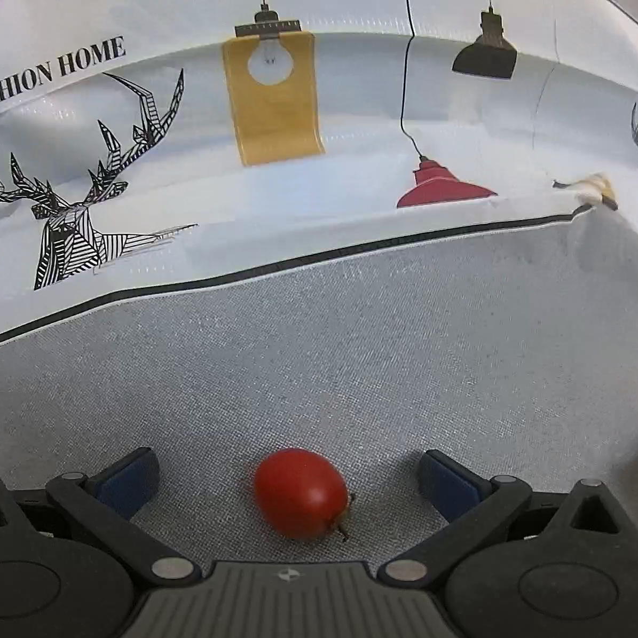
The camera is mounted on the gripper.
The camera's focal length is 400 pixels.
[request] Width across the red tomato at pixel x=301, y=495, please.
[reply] Approx. 0.03 metres
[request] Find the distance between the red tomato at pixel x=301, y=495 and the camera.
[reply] Approx. 0.12 metres
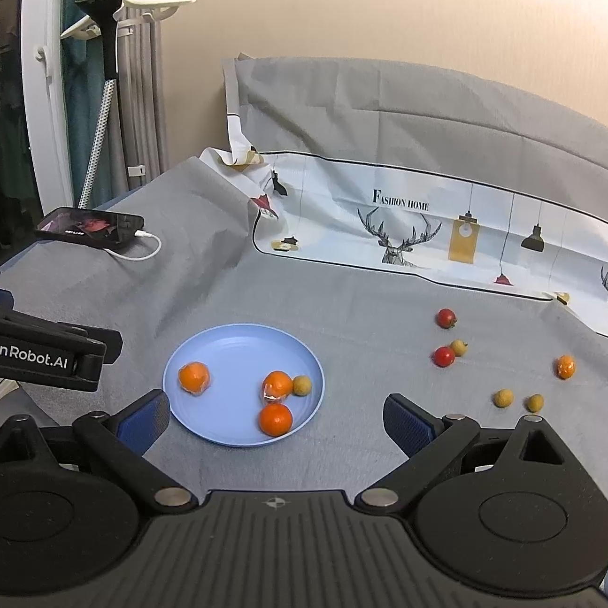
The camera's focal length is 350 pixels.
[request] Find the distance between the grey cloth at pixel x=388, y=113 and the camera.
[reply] Approx. 0.62 metres
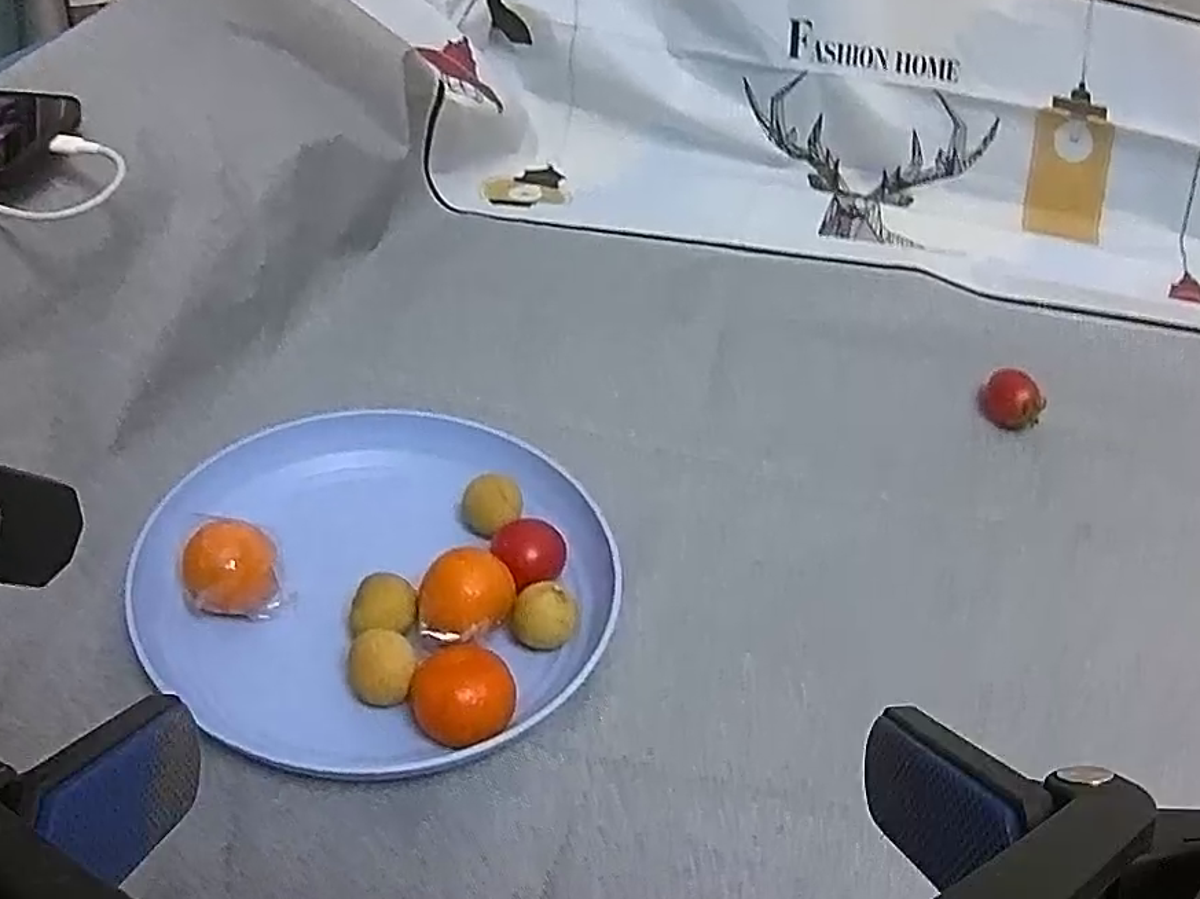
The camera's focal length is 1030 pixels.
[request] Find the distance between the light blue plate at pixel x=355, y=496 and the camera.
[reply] Approx. 0.45 metres
